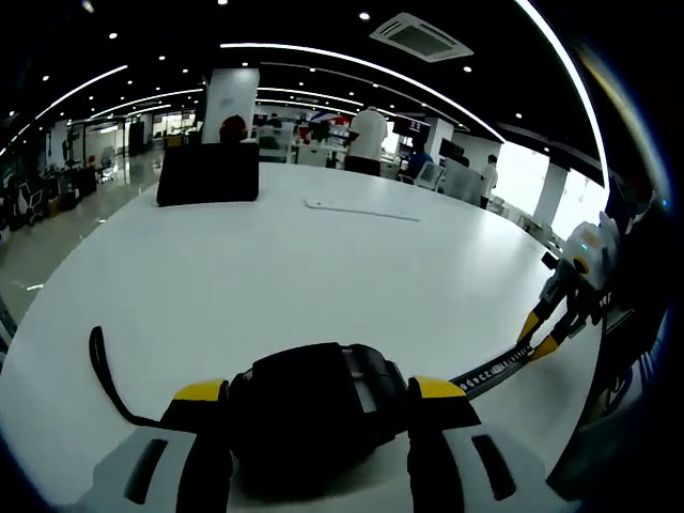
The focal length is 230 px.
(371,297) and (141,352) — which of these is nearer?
(141,352)

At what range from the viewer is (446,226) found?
583 millimetres

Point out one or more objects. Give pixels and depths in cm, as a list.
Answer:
- case [321,412]: 6.7 cm

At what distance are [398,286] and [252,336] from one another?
186 mm

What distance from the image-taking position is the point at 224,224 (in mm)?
336

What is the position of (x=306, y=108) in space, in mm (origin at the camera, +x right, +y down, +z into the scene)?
(-688, -4770, 5434)

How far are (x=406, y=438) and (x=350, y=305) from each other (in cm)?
14.5

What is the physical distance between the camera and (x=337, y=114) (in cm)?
549.6

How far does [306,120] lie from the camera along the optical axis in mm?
5463

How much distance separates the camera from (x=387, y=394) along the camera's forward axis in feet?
0.255

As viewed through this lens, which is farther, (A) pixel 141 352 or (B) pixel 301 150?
(B) pixel 301 150

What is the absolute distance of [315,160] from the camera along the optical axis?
120.06 inches

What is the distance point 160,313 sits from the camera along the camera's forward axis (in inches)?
6.69

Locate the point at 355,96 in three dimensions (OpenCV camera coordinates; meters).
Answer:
(0.740, -4.993, 5.101)

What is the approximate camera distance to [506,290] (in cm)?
33.9

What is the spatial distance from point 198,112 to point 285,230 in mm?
6290

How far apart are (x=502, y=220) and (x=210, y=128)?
223.30 inches

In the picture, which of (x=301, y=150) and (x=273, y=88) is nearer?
(x=301, y=150)
